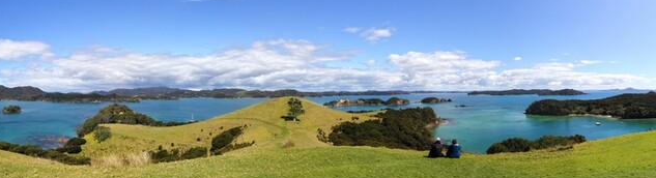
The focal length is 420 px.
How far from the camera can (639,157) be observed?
20.8 metres

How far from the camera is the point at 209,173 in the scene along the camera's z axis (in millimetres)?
19002

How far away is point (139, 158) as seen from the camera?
23250 millimetres

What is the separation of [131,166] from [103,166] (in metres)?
1.43

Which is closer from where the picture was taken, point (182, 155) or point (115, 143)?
point (182, 155)

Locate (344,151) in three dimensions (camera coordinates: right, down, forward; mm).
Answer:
(968, 3768, 25267)

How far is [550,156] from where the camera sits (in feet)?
75.7

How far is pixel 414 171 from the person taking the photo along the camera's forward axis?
19.8 meters

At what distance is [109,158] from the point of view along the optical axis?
77.5 feet

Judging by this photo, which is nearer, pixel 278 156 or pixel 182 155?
pixel 278 156

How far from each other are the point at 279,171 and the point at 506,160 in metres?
12.4

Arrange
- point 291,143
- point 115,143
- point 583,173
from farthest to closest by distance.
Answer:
1. point 115,143
2. point 291,143
3. point 583,173

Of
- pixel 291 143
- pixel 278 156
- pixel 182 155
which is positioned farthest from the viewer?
pixel 182 155

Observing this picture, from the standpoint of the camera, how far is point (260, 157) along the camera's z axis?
75.2ft

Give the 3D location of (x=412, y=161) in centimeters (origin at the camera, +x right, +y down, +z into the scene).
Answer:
(439, 380, 2198)

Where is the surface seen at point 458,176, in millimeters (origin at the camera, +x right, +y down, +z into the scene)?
(5867, 3957, 19140)

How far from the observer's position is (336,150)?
2558cm

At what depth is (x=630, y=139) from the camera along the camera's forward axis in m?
26.3

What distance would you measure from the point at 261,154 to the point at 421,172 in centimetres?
910

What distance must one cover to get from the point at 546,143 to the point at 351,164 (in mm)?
48721

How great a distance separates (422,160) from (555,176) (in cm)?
618

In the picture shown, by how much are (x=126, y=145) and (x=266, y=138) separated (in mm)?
23027

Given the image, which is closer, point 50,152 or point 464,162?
point 464,162
